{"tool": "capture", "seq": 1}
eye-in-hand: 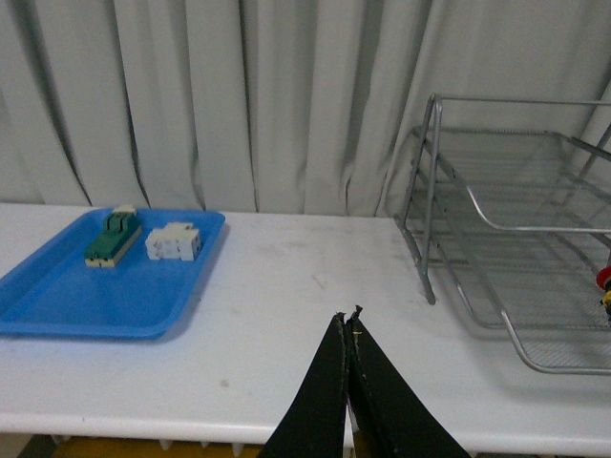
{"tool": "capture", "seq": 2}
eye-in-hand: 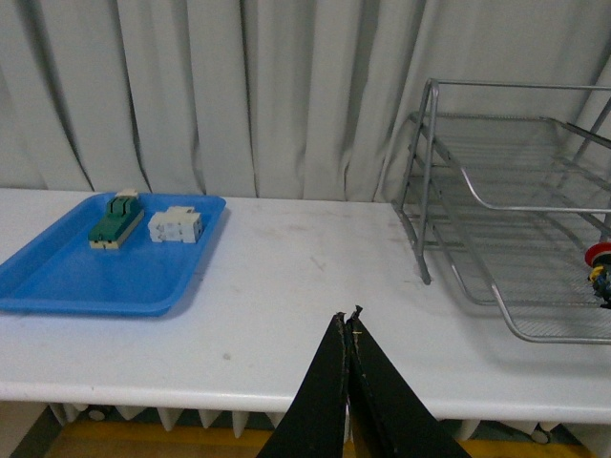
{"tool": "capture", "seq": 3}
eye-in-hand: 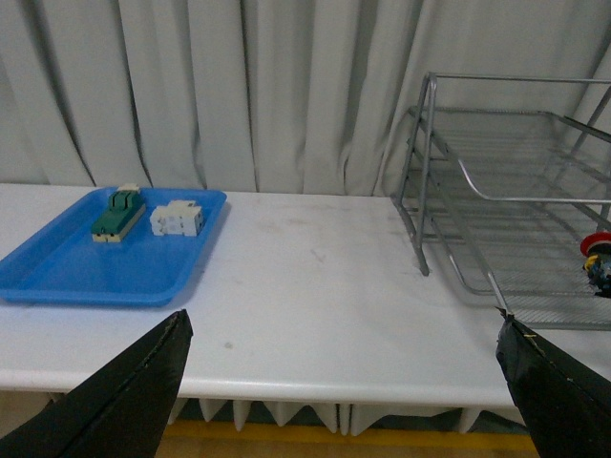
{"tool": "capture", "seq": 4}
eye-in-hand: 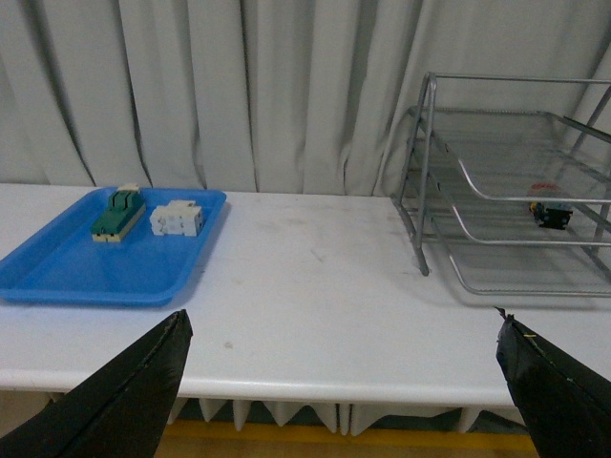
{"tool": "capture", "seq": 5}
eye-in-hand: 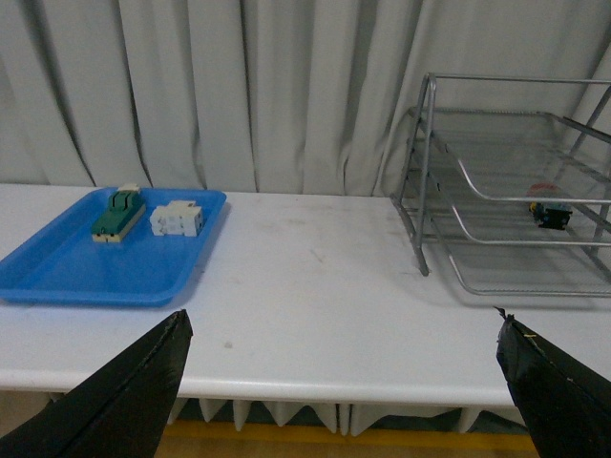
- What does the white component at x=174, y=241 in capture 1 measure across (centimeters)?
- It measures about 8.4 centimeters.
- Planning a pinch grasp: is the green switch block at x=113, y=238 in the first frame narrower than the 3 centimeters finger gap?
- No
